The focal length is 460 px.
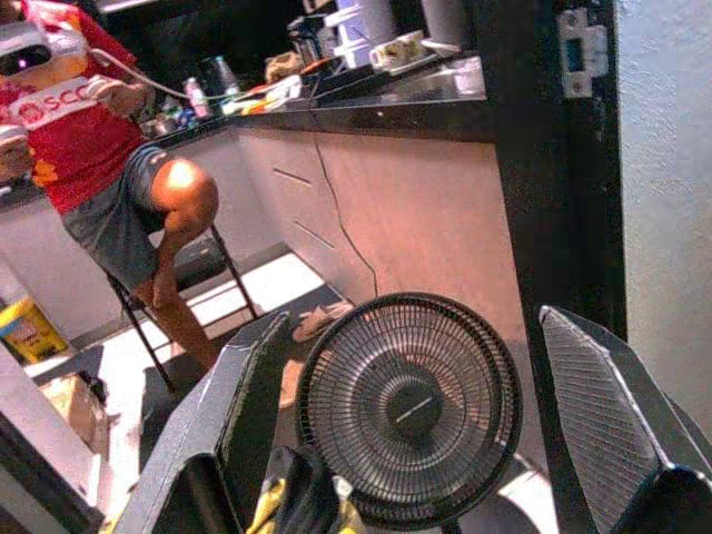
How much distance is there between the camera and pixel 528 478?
1002mm

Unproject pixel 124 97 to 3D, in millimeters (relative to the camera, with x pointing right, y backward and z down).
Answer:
(-607, -1163, -438)

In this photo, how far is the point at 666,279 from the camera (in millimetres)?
462

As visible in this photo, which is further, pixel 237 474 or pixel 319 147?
pixel 319 147

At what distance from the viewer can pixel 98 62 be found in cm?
123.6

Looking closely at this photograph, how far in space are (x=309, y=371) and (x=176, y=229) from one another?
0.863m

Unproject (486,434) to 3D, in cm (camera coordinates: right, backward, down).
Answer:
(18.5, -66.9, 24.5)

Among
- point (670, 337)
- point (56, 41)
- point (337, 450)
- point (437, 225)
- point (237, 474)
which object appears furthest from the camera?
point (56, 41)

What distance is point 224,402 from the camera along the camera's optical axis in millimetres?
76

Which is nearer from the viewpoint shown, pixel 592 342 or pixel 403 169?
pixel 592 342

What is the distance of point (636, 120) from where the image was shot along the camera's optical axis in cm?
38.8

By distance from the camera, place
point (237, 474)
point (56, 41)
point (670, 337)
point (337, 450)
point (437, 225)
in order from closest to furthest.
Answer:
1. point (237, 474)
2. point (670, 337)
3. point (337, 450)
4. point (437, 225)
5. point (56, 41)

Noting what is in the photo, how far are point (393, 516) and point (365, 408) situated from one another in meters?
0.145

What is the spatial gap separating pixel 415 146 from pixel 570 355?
2.477 ft

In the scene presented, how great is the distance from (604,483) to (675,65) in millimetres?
413

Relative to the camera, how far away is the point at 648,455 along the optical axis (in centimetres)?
6.6

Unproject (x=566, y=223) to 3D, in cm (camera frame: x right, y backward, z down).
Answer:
(22.0, -48.7, -4.8)

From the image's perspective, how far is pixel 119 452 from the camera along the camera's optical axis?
1442 mm

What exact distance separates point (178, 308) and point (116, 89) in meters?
0.662

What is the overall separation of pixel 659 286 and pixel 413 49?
45.34 inches

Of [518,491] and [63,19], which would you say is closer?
[518,491]

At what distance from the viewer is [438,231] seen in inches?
34.12

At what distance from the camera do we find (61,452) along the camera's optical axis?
1168 mm
